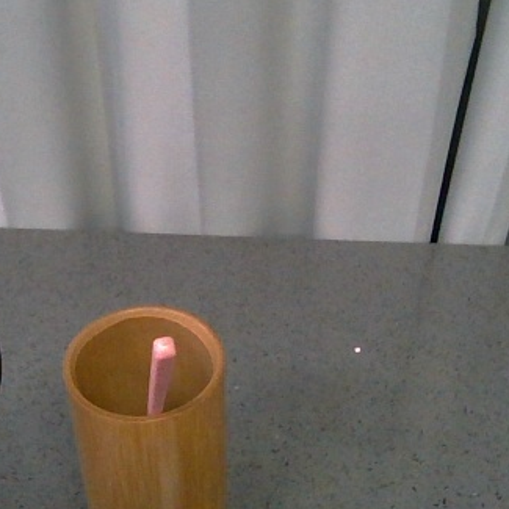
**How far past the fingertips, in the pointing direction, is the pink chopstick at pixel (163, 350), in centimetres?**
8 cm.

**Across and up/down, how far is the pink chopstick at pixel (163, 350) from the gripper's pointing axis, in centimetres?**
2 cm to the left and 8 cm down.

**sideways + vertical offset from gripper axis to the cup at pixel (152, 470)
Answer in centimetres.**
3 cm to the left and 19 cm down.

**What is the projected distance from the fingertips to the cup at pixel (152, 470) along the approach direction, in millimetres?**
116 mm.

